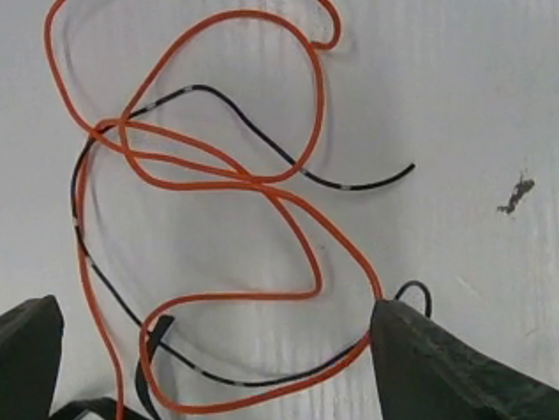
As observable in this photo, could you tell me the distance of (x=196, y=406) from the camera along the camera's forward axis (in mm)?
217

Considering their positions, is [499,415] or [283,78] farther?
[283,78]

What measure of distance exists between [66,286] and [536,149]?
0.487ft

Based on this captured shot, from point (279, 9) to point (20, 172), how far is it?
9.7 cm

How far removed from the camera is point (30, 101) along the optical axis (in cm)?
21.7

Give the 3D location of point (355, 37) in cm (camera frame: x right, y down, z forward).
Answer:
(2.1, -4.8, 19.8)

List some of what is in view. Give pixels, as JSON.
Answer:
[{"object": "orange wire", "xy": [203, 156]}]

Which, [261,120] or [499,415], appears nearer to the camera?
[499,415]

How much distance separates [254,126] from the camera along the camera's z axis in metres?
0.205

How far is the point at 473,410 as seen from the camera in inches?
3.49

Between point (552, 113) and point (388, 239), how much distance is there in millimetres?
55

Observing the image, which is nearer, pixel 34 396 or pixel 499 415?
pixel 499 415

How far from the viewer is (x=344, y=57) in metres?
0.199

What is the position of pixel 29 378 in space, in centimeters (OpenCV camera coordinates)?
(-4.8, 3.2, 12.8)

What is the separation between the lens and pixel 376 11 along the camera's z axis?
196mm

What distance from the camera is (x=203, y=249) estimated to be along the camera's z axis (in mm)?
211

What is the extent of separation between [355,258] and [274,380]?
4.6cm

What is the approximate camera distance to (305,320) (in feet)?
0.683
